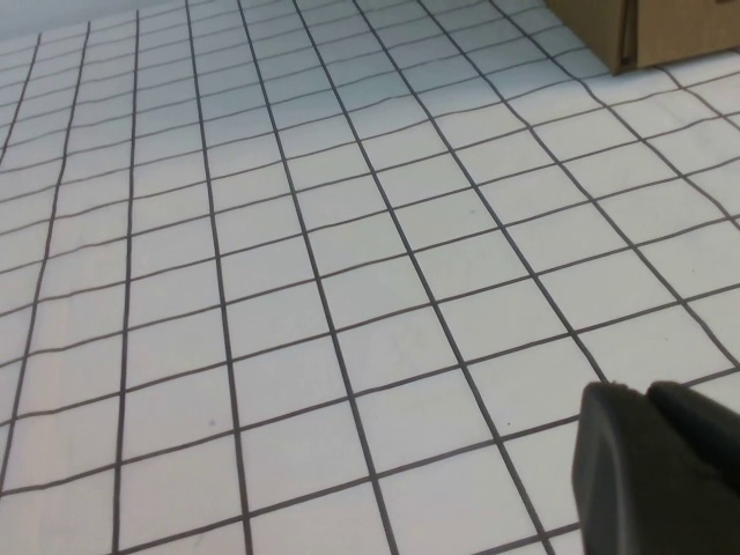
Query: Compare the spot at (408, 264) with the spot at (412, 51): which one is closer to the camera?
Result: The spot at (408, 264) is nearer the lens.
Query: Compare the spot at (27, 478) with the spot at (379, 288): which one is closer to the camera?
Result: The spot at (27, 478) is nearer the lens.
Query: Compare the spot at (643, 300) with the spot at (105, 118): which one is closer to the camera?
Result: The spot at (643, 300) is nearer the lens.
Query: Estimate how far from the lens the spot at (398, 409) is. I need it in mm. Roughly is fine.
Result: The spot at (398, 409) sits about 282 mm away.
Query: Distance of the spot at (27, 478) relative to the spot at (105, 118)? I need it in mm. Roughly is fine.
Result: Around 311 mm.
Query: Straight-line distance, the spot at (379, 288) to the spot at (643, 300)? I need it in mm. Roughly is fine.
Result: About 117 mm.
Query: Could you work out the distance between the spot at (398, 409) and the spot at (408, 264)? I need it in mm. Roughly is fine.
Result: They're about 88 mm apart.
